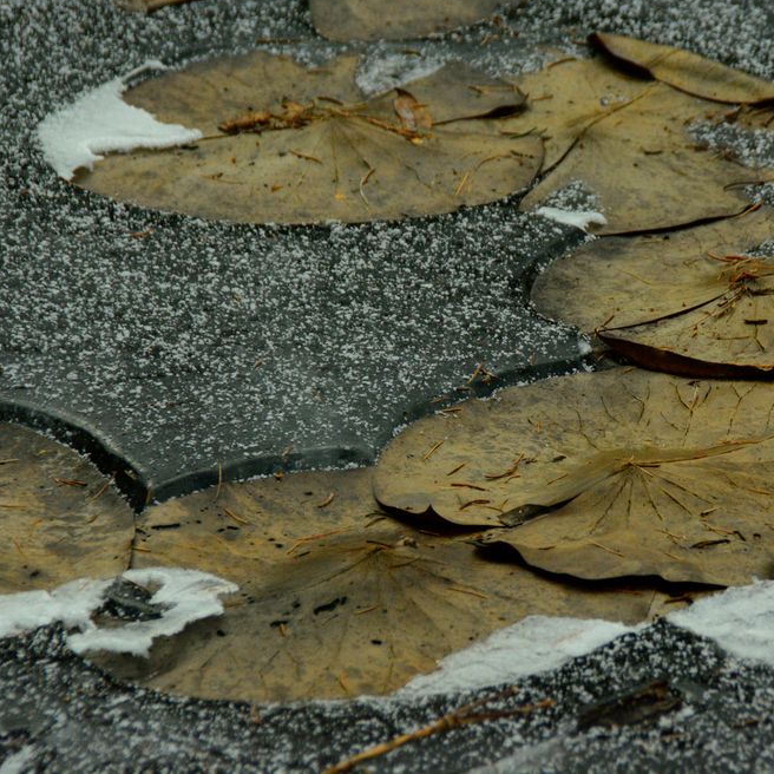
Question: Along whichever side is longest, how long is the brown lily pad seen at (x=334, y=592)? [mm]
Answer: around 195 mm

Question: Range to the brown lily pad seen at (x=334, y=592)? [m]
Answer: Approximately 0.68 m.

